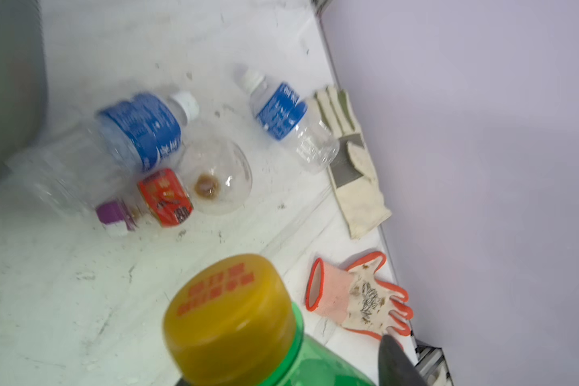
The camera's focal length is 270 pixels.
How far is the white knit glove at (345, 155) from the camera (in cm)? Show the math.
True span ≈ 24.9 cm
Edges: (322, 89), (372, 229)
Span in pixels = √((372 - 322)² + (229 - 89)²) = 149 px
Depth = focal length · true span / span in pixels = 270 · 24.9 / 149 = 45.1 cm
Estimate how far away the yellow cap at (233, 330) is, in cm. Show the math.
True span ≈ 3.1 cm
Edges: (202, 271), (261, 382)
Span in pixels = √((261 - 202)² + (382 - 271)²) = 126 px
Depth = focal length · true span / span in pixels = 270 · 3.1 / 126 = 6.6 cm
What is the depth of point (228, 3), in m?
0.423
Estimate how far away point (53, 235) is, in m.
0.238
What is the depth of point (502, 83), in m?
0.388
